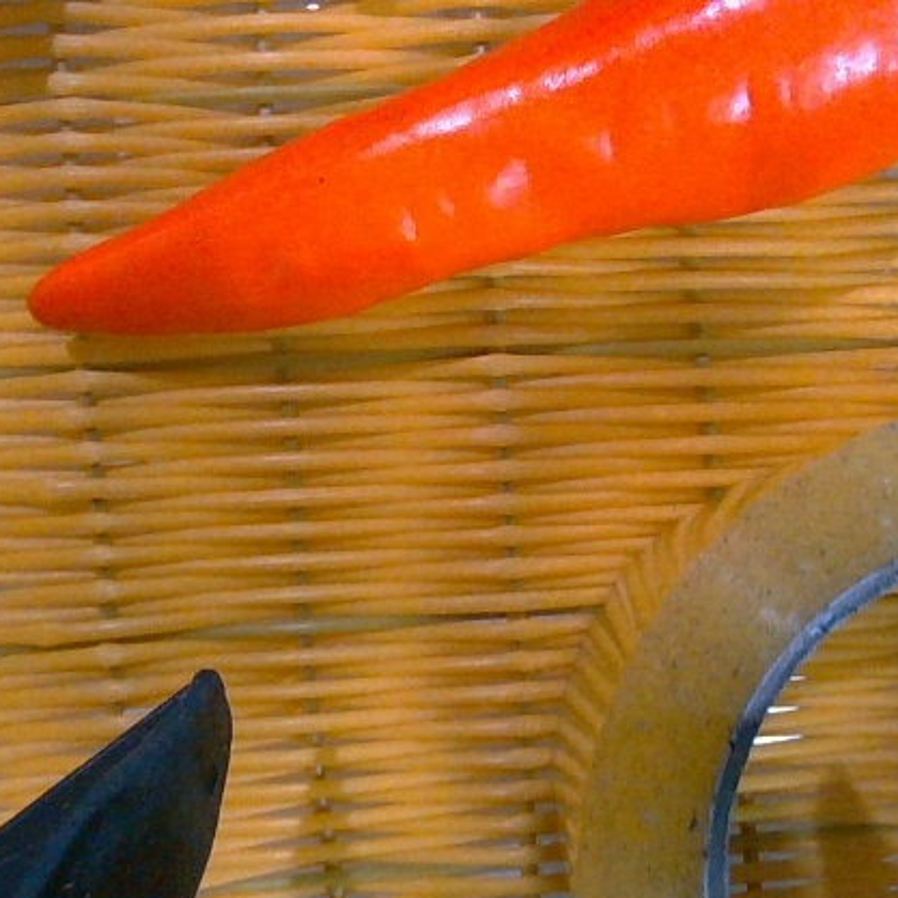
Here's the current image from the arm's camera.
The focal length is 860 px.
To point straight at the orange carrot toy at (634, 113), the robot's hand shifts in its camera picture up.
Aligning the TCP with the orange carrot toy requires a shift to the right.
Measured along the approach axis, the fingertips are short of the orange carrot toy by 4.9 centimeters.
